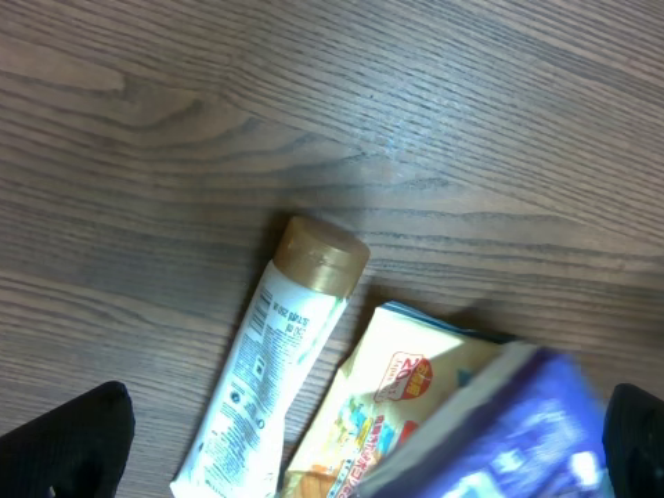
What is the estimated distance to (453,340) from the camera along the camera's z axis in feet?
0.922

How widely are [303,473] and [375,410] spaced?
69mm

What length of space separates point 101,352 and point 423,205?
0.215 m

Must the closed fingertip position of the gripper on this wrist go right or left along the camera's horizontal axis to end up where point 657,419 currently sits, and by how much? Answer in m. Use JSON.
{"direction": "right", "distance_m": 0.050}

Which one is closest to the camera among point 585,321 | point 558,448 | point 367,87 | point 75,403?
point 75,403

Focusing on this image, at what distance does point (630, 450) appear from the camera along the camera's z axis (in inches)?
3.00

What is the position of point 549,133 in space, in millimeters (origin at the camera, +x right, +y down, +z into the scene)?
(132, -70, 264)

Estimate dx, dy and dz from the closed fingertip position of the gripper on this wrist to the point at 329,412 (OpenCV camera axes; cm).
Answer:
(-0.6, 7.4, 20.0)

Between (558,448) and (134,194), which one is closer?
(558,448)

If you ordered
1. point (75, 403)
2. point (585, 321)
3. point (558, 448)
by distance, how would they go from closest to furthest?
point (75, 403), point (558, 448), point (585, 321)

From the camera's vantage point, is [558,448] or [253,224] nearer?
[558,448]

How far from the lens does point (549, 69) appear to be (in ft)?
0.834

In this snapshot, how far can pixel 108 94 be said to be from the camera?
0.798ft

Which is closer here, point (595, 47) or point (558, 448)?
point (558, 448)

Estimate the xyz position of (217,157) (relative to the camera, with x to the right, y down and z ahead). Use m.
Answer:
(-0.063, -0.051, 0.255)

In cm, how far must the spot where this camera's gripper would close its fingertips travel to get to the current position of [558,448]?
17.7

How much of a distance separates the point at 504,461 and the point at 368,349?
0.096 meters

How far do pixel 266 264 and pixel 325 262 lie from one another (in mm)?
58

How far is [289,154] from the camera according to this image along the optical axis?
258 millimetres

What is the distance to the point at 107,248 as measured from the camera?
264 mm

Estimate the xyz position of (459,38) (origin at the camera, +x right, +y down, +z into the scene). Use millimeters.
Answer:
(72, -118, 246)

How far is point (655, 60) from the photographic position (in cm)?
25.6

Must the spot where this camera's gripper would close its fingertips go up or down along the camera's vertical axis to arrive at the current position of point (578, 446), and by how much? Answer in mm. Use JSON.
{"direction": "down", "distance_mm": 66}

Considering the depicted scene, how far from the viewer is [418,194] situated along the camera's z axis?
269mm

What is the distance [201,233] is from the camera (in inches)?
10.48

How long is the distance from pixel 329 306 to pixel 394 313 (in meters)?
0.062

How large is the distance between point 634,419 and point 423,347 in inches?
8.09
